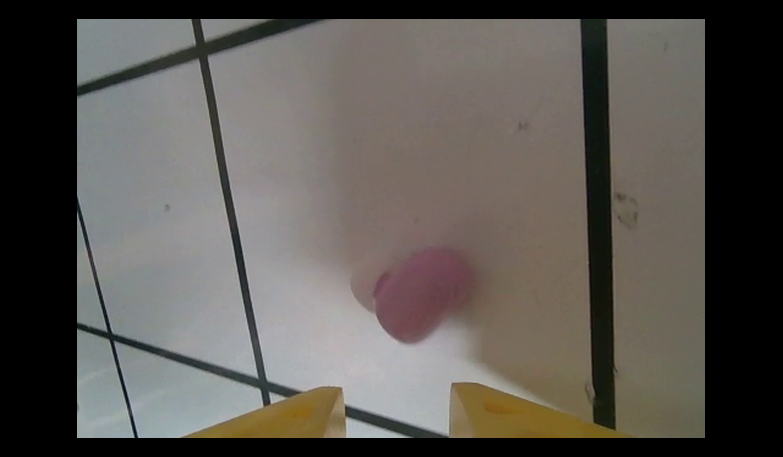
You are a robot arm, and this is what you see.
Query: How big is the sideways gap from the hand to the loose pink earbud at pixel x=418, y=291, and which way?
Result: 0.4 cm right
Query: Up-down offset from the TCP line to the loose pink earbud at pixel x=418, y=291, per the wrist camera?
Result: 1.9 cm up
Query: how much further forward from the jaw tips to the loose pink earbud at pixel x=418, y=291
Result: 1.2 cm
